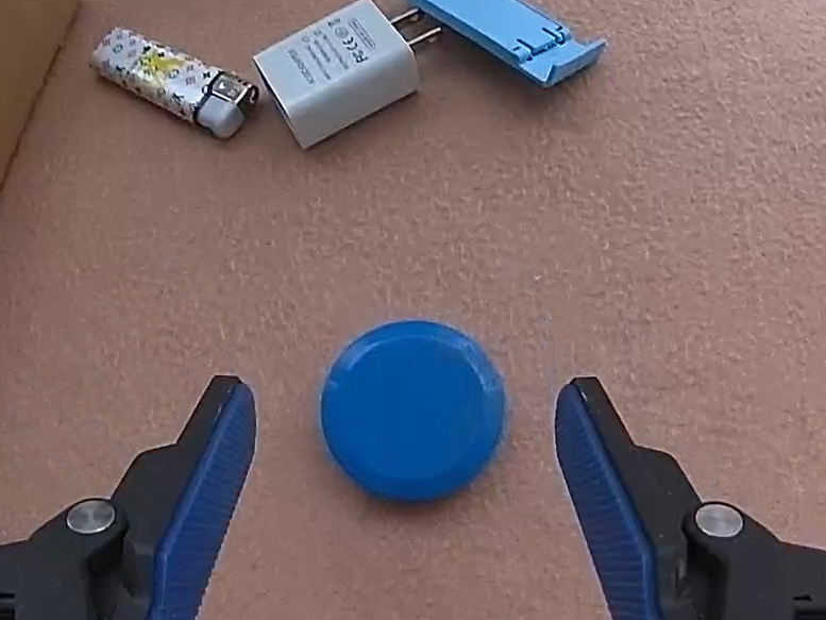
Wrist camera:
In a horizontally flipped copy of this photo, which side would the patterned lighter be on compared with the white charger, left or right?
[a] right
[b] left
a
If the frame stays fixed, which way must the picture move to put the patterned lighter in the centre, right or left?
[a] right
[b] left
a
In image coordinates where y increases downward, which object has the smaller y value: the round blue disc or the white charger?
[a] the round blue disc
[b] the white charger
b
